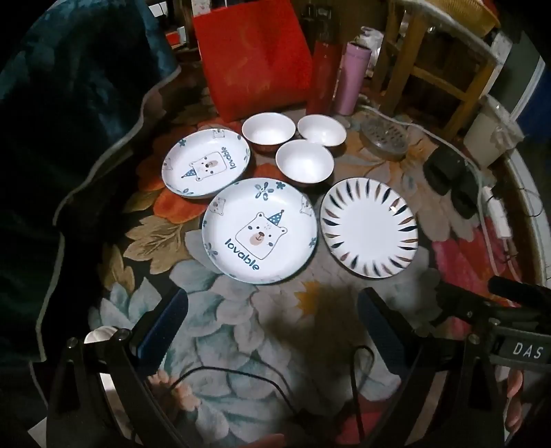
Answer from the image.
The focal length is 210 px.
In this image, the depth of the point at 164,202 is roughly 39.1 centimeters.
The camera's distance to the point at 139,291 comes out to 31.3 centimeters.
From where the picture was taken, the point at 237,222 is about 36.6 centimeters away.
Looking through the camera, the point at 385,183 is about 42.4 centimeters away.
As for the point at 123,375 and the point at 304,373, the farther away is the point at 304,373.
The 3D distance between the point at 139,291 and the point at 237,222 comes to 22.2 centimeters.
The camera sees the point at 239,197 at a depth of 38.0 centimeters.
